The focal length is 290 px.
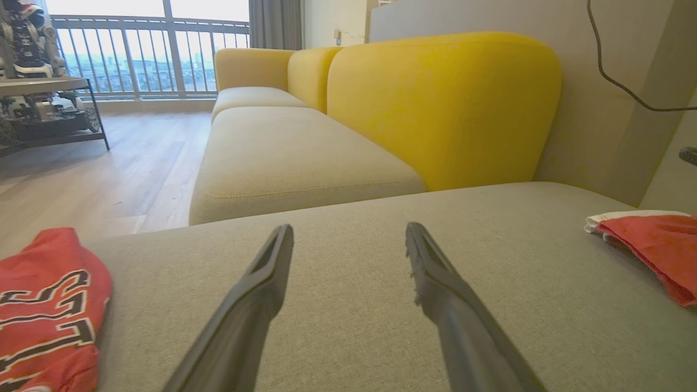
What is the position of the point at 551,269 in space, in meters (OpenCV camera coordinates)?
(0.237, 0.085, 0.326)

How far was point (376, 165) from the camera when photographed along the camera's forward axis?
0.751 meters

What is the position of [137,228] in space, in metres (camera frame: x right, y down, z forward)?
(-0.810, 0.123, 1.074)

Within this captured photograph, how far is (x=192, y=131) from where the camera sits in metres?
2.539

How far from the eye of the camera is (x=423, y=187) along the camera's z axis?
0.781 metres

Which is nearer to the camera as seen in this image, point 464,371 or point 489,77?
point 464,371

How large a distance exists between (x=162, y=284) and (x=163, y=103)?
3.834m

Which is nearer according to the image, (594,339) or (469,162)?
(594,339)

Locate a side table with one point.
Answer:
(31, 83)

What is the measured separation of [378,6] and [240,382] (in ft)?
6.726

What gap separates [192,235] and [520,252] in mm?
421

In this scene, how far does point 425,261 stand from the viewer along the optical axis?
8.5cm

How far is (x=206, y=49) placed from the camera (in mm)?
3386

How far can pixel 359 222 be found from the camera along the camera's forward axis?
0.410m

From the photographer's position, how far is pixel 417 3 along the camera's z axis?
4.286 ft

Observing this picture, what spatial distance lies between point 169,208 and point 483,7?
144.4 cm

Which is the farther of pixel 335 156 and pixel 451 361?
pixel 335 156

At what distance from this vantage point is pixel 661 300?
0.956ft
